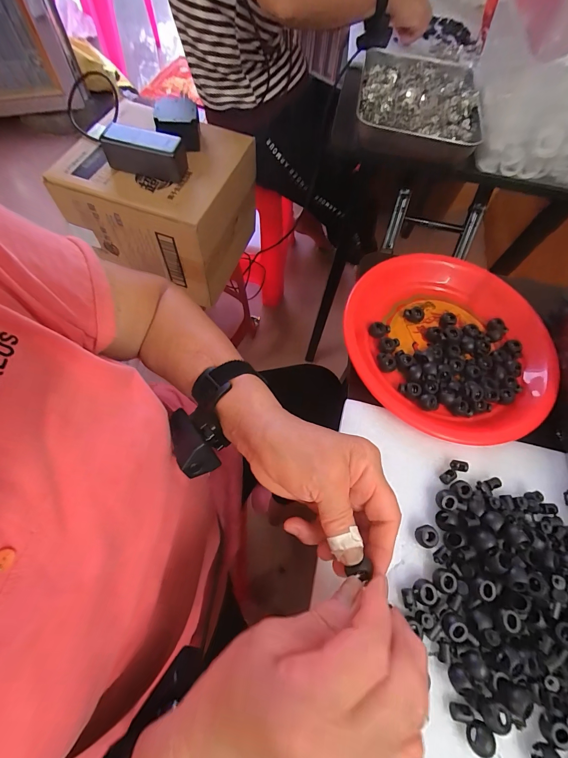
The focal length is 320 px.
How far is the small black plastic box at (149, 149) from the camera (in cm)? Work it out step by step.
Opposite edges: (99, 140), (187, 162)
Physical span ≈ 16.0 cm
Span in the image = √((187 − 99)² + (162 − 140)²) = 91 px
Depth = focal length × physical span ÷ span in the image = 320 × 16.0 ÷ 91 = 56.3 cm
